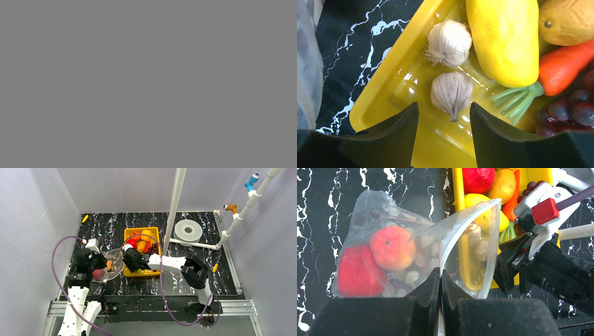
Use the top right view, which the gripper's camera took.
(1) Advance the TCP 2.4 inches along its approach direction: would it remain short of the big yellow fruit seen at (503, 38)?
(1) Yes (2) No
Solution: 2
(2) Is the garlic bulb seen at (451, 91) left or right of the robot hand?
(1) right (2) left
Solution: 1
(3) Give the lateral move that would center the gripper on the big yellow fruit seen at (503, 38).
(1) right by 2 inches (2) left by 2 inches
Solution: 1
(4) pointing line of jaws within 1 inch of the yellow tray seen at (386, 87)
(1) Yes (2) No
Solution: 2
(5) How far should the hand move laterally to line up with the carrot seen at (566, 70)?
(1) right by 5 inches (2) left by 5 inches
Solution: 1
